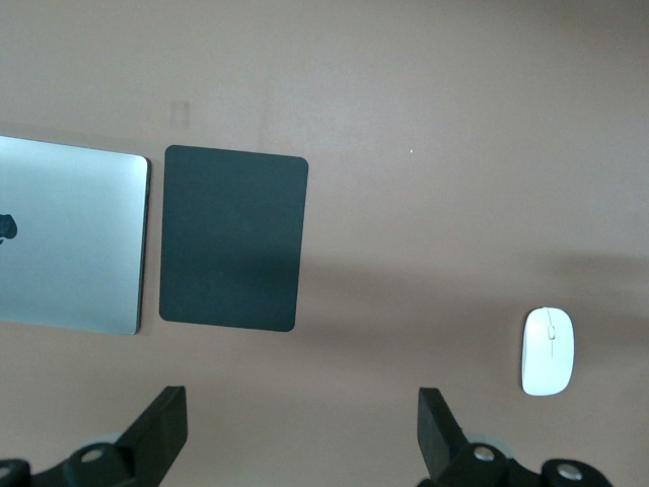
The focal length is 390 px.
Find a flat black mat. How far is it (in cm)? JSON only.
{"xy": [234, 238], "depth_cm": 45.6}
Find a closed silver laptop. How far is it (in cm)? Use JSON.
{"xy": [66, 245], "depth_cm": 44.3}
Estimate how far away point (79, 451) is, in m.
0.105
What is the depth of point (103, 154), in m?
0.431
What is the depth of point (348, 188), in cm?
45.1
